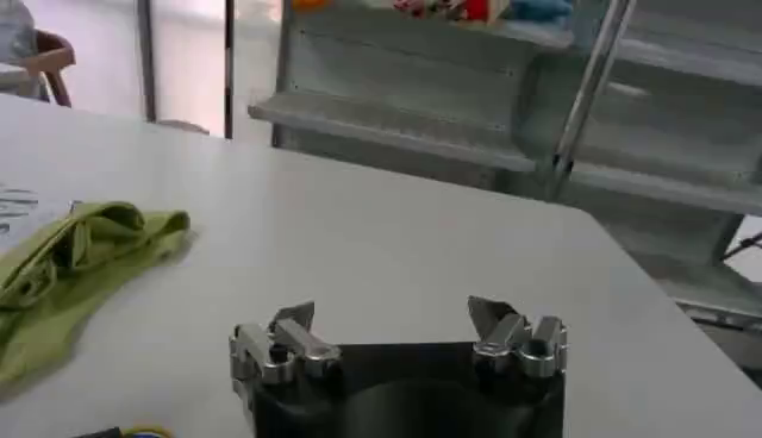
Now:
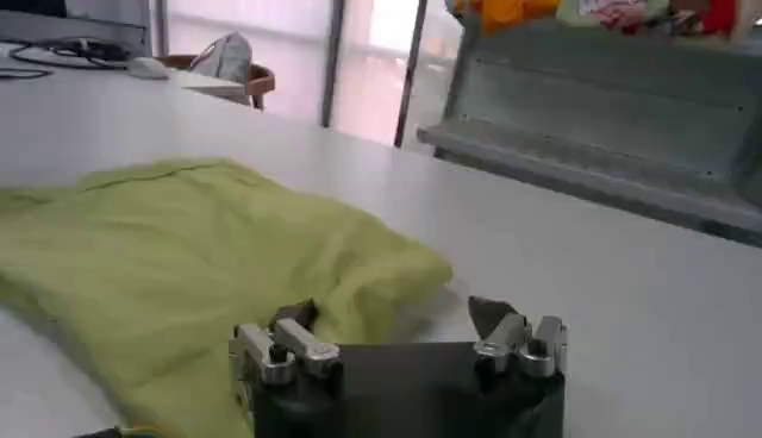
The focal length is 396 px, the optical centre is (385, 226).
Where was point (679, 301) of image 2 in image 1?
[422, 241]
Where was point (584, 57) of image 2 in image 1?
[393, 30]
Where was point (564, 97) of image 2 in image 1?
[382, 66]
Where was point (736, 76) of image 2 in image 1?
[505, 48]
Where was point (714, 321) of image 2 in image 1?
[439, 251]
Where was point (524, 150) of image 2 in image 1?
[350, 120]
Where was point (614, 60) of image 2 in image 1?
[418, 33]
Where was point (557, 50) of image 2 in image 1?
[370, 23]
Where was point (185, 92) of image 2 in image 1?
out of view
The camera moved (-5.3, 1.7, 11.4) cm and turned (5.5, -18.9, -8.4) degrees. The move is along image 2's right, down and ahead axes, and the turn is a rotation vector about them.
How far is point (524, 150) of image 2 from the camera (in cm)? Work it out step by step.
Same point in image 1: (350, 120)
Lens distortion: small
Without the rotation = (350, 120) rotated by (-5.5, 18.9, 8.4) degrees = (495, 163)
Disparity in x = 495 - 524 = -29 px
Pixels from centre = 495 - 385 = 110 px
Depth = (focal length × move right - pixels from centre × move ahead) / disparity = (396 × (-5.3) - 110 × 11.4) / (-29) = (-2098.8 - 1254) / (-29) = -3352.8 / (-29) = 115.6 cm
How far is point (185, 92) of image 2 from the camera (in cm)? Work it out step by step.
Same point in image 1: out of view, so can't triangulate
Estimated depth ≈ 80.9 cm
